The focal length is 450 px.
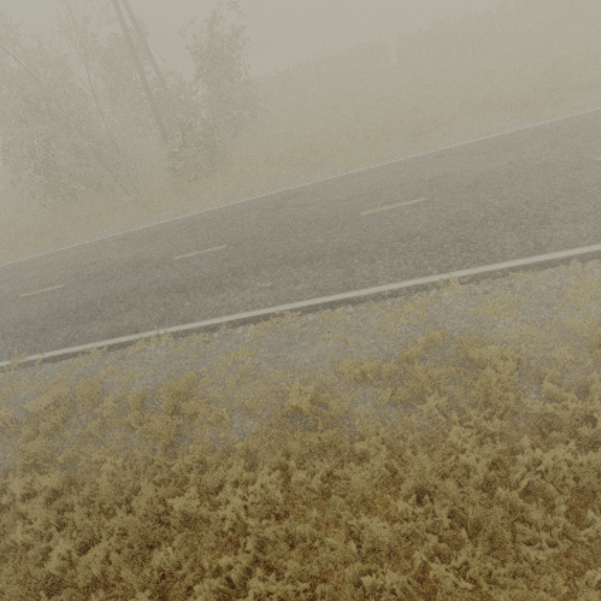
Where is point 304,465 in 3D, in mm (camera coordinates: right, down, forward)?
(32, 2718, 7315)

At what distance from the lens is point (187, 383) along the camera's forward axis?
31.4 feet

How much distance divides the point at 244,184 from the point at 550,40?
15.9 metres

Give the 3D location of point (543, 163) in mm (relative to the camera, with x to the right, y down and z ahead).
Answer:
(6344, -3569, 13187)

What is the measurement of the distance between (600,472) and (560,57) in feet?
60.1

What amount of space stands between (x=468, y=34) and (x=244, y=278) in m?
21.7

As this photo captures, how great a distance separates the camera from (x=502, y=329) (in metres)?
8.92

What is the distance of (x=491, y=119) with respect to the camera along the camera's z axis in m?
17.5

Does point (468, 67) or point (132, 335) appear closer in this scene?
point (132, 335)

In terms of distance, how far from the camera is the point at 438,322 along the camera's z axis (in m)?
9.45

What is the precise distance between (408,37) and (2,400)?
87.5ft

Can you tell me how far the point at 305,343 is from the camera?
32.2 ft

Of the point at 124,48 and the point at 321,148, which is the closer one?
the point at 321,148

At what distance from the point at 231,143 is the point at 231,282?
554 inches

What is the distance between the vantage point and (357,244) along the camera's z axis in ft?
39.9

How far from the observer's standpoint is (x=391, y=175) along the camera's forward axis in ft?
49.9

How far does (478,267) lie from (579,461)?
495 cm

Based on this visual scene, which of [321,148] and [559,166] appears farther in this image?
[321,148]

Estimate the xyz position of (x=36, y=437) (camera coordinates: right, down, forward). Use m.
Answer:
(-5.43, 2.81, 8.56)

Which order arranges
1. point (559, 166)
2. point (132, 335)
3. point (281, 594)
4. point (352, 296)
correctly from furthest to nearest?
point (559, 166)
point (132, 335)
point (352, 296)
point (281, 594)

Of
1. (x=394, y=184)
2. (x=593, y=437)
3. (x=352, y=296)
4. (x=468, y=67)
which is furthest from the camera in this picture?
(x=468, y=67)
